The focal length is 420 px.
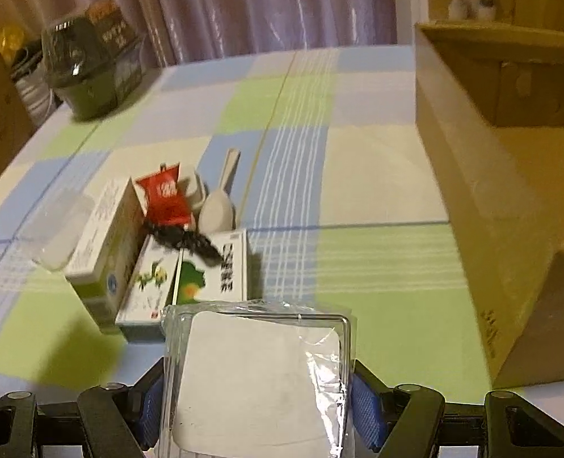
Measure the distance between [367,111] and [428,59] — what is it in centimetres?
16.5

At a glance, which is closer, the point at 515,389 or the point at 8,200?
the point at 515,389

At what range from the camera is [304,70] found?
639 mm

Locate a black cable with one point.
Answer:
(184, 240)

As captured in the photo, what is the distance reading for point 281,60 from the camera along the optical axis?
686mm

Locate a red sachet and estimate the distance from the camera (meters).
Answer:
(163,191), 0.373 meters

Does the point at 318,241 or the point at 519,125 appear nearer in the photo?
the point at 318,241

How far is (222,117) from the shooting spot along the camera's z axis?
556 millimetres

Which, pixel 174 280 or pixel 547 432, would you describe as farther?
pixel 174 280

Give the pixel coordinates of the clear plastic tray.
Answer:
(255, 385)

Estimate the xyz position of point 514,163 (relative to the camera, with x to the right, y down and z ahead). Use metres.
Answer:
(0.121, -0.036, 0.196)

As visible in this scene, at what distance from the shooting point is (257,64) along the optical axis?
0.687 m

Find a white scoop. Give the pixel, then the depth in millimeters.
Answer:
(218,207), 392 millimeters

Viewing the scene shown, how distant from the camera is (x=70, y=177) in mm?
515

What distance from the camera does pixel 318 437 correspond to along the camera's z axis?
0.114 m

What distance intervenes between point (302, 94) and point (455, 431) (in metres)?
0.544

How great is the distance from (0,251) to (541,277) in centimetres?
52.1

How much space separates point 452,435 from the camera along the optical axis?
82 mm

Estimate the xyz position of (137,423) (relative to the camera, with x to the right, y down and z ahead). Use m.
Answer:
(-0.035, 0.047, 0.092)

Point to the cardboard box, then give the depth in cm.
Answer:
(539, 227), 17.1 cm

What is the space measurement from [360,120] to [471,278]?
27.2cm

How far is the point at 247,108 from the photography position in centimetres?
56.6

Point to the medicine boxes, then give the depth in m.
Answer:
(160,271), 0.327 m
